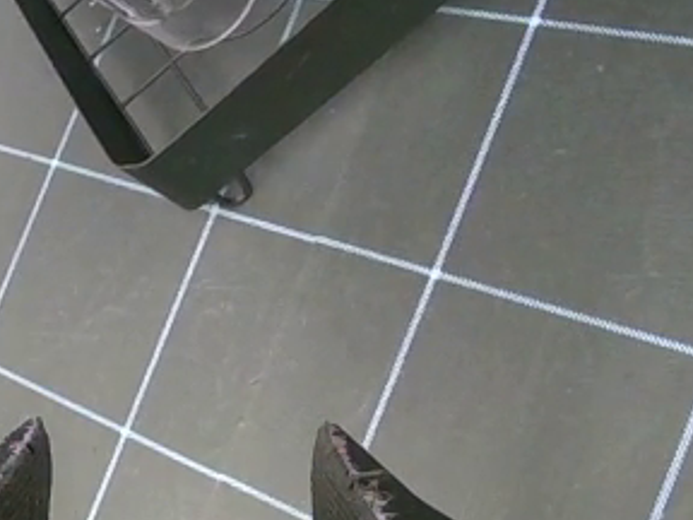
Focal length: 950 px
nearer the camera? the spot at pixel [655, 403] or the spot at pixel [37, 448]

spot at pixel [37, 448]

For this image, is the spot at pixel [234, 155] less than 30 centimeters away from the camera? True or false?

false

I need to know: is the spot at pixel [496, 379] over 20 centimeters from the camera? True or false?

true

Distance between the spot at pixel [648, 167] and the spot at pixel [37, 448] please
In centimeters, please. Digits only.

28.5

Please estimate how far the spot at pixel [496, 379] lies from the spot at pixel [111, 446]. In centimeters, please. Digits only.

17.4

